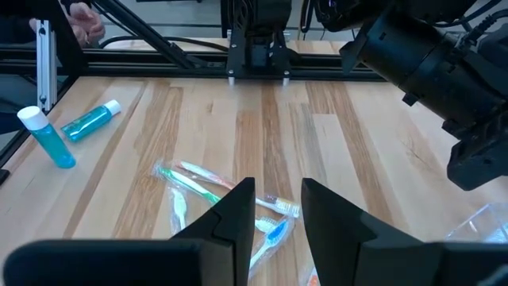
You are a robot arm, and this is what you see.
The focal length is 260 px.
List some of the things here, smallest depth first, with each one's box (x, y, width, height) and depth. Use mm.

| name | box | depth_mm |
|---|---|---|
| wrapped toothbrush | [249, 216, 45, 63] | 287 |
| blue liquid bottle | [17, 106, 59, 62] | 301 |
| clear plastic container | [445, 203, 63, 40] | 314 |
| wrapped toothbrush | [153, 160, 147, 58] | 322 |
| wrapped toothbrush | [168, 188, 19, 47] | 323 |
| wrapped toothbrush | [152, 160, 75, 47] | 344 |
| blue liquid bottle | [61, 100, 60, 42] | 381 |

